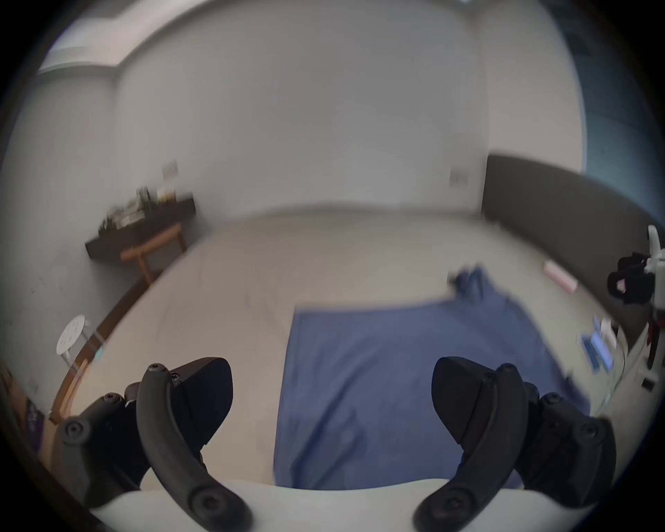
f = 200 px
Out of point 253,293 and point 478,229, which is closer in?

point 253,293

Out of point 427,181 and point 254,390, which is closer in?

point 254,390

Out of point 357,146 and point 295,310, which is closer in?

point 295,310

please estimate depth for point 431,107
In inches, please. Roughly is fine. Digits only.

37

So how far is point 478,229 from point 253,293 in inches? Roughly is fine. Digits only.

51

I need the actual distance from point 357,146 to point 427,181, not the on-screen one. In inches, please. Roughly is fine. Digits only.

22

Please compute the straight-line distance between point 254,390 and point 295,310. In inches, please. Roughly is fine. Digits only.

10

